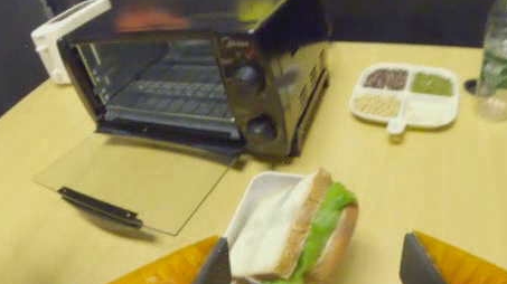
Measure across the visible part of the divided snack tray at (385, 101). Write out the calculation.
Physical span ≈ 16.8 cm
Edges: (351, 94), (458, 105)
Span in pixels = √((458 − 351)² + (105 − 94)²) = 108 px
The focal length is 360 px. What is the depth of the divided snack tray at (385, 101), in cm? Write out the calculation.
Depth = focal length × physical span ÷ span in pixels = 360 × 16.8 ÷ 108 = 56.0 cm
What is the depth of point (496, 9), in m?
0.419
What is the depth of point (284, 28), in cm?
42.1
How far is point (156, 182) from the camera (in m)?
0.440
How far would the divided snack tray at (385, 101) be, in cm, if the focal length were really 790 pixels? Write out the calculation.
Depth = focal length × physical span ÷ span in pixels = 790 × 16.8 ÷ 108 = 122.9 cm
